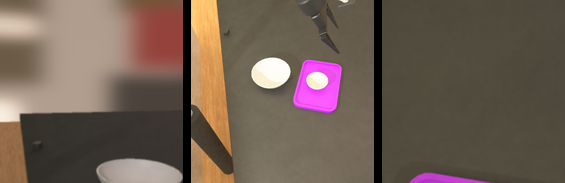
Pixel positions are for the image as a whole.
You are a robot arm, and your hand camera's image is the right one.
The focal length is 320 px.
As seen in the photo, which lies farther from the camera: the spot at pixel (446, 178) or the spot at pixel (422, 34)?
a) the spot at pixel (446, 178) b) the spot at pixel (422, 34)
b
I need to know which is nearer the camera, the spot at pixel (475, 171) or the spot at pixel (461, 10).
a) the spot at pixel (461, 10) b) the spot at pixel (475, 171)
b
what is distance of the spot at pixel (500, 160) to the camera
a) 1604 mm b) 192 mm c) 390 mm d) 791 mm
c
